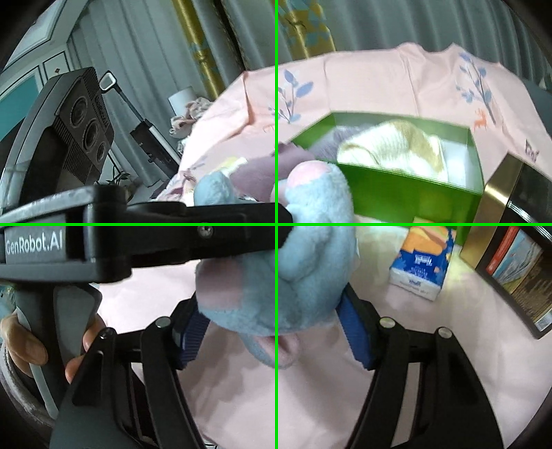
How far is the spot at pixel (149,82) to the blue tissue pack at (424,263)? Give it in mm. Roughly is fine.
1794 millimeters
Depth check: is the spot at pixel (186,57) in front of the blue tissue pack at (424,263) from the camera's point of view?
No
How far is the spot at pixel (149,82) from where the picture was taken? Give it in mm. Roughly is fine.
1083 millimeters
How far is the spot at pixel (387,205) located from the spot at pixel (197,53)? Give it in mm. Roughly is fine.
1290 millimeters
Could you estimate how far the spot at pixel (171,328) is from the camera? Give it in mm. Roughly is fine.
67 millimeters
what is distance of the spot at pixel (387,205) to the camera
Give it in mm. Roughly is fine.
204 millimeters
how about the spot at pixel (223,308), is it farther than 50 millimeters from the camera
Yes
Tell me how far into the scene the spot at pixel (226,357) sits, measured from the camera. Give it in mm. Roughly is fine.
160 millimeters
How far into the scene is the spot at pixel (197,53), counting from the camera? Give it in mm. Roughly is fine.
843 millimeters
